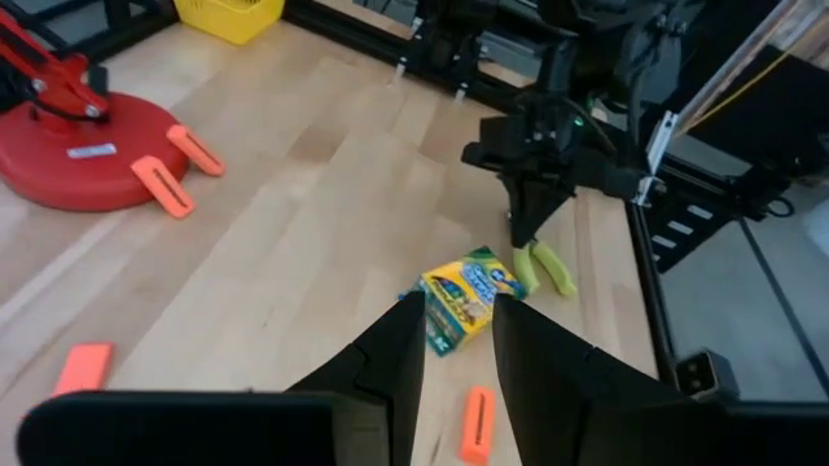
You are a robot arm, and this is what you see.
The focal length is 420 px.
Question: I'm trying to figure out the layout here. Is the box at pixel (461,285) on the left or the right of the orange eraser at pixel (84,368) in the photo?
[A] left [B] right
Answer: [B]

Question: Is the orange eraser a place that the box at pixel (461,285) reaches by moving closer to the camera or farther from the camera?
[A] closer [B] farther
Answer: [A]

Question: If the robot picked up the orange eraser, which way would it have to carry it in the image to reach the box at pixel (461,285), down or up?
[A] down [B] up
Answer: [B]

